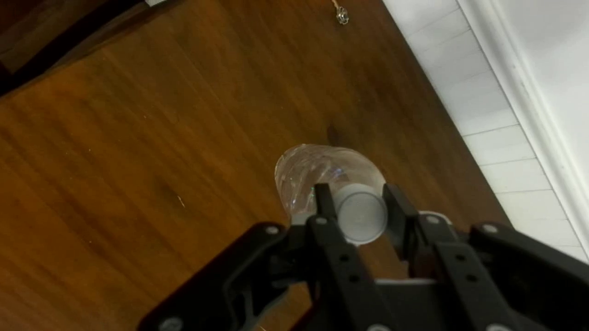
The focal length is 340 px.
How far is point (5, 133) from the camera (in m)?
0.312
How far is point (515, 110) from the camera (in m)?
0.658
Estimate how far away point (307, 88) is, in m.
0.522
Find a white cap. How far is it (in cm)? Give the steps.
Location: (360, 207)
Edge pixels: (355, 183), (367, 243)
Size in pixels = sqrt((367 - 355)^2 + (243 - 183)^2) = 61 px
Actual size: about 2.9 cm
Distance from the camera = focal length * actual size / size in pixels = 340 * 2.9 / 61 = 16.2 cm
